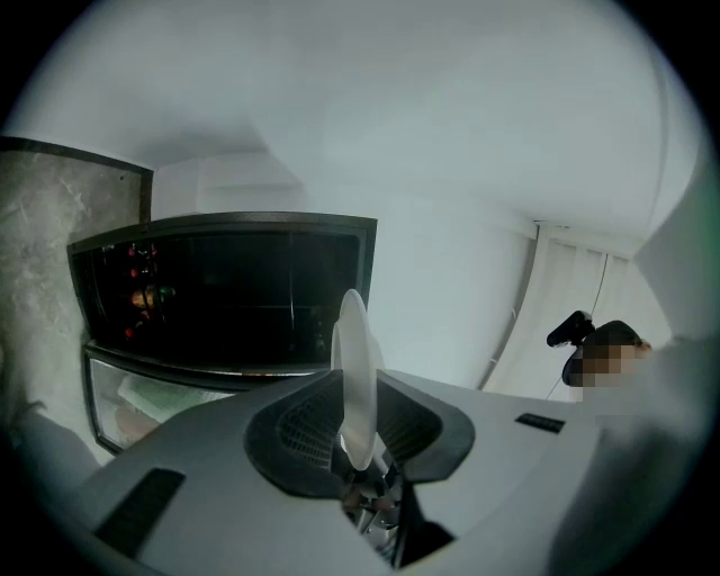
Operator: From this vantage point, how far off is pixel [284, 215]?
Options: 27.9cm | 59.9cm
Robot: 27.9cm
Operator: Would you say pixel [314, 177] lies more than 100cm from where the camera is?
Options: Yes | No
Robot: No
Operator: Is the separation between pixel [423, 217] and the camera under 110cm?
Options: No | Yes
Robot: Yes
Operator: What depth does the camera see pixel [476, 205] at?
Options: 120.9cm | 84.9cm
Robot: 84.9cm
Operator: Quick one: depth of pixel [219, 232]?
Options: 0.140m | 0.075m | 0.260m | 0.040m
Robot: 0.260m
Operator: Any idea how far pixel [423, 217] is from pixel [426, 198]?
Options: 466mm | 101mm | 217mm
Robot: 101mm
